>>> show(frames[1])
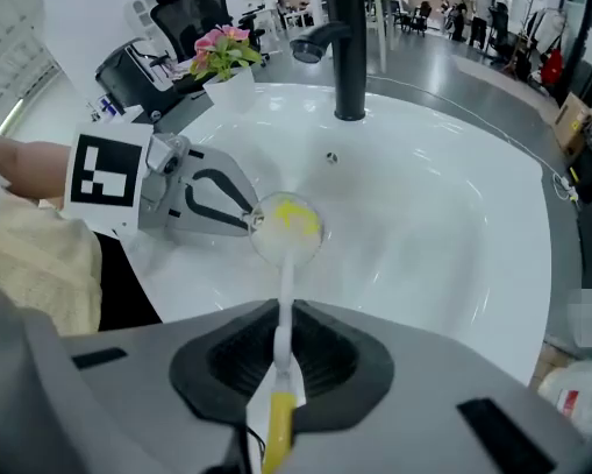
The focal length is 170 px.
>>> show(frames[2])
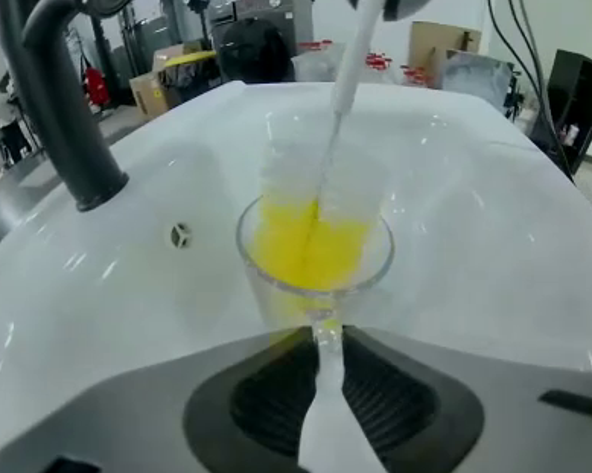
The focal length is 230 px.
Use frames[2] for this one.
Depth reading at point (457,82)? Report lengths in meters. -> 1.204 m
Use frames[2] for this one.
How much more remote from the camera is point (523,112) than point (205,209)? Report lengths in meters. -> 1.249 m
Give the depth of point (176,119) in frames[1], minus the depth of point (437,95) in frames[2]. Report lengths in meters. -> 1.179 m
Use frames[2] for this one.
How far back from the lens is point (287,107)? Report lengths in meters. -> 0.256 m
